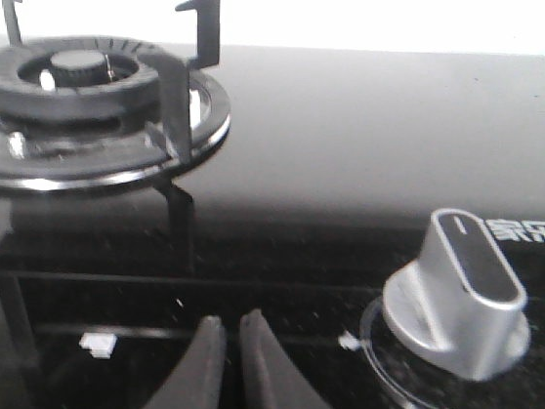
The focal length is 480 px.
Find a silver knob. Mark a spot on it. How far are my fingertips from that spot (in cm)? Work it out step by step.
Where the fingertips would meet: pixel (231, 351), depth: about 11.6 cm
Silver knob: pixel (454, 303), depth: about 13.8 cm
Ahead = object depth - fingertip depth = 13.8 - 11.6 = 2.2 cm
Right of the fingertips: about 6.3 cm
Down from the fingertips: about -0.8 cm
Straight-line distance = sqrt(ahead^2 + right^2 + down^2) = sqrt(2.2^2 + 6.3^2 + (-0.8)^2) = 6.7 cm
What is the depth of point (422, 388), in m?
0.151
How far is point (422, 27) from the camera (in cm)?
55.0
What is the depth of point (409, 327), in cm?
14.7
